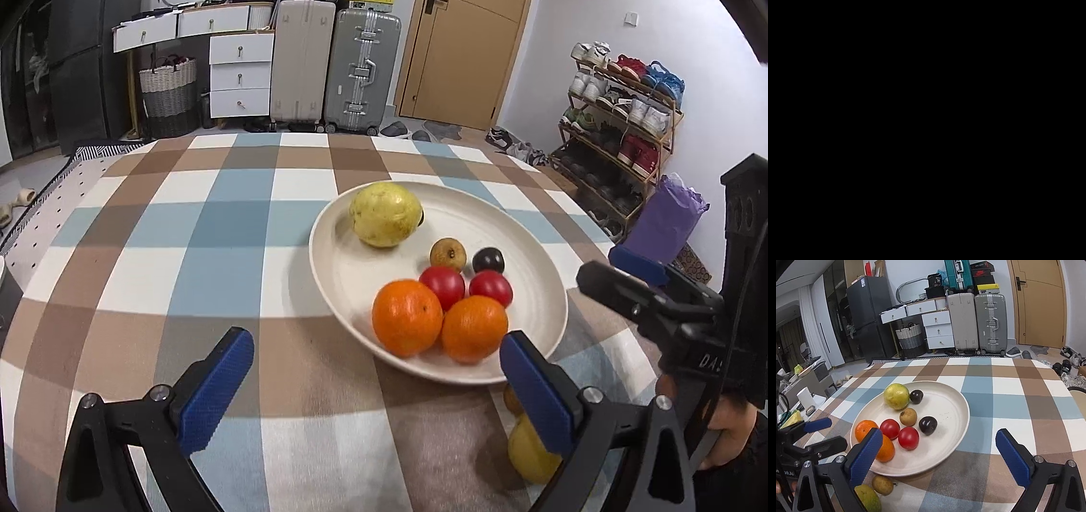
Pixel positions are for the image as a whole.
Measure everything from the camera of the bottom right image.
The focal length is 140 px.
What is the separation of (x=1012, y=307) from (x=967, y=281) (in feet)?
2.939

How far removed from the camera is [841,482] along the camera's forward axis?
4.4 centimetres

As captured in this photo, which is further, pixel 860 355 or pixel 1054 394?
pixel 860 355

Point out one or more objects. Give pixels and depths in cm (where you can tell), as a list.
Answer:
- small brown fruit (908, 416): 21.2 cm
- yellow-green guava (896, 396): 23.7 cm
- white plate (951, 398): 24.6 cm
- yellow-green fruit (869, 500)

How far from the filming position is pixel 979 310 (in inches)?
56.17

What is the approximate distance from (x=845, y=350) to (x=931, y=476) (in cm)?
304.2

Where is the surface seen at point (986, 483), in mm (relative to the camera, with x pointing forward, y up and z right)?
(119, -111, 62)

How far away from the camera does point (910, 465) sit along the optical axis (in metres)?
0.157

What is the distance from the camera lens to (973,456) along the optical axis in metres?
0.154

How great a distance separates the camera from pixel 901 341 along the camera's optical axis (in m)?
1.918

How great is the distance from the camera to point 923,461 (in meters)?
0.161

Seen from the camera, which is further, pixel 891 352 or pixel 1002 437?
pixel 891 352

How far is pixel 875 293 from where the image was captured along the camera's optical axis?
1.626 m

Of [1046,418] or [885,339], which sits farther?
[885,339]

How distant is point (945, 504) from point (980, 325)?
178.5 centimetres

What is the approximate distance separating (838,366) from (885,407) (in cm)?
342.2

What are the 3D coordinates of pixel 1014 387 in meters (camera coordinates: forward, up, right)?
(0.250, -0.002, 0.175)

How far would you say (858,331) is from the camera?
1965mm
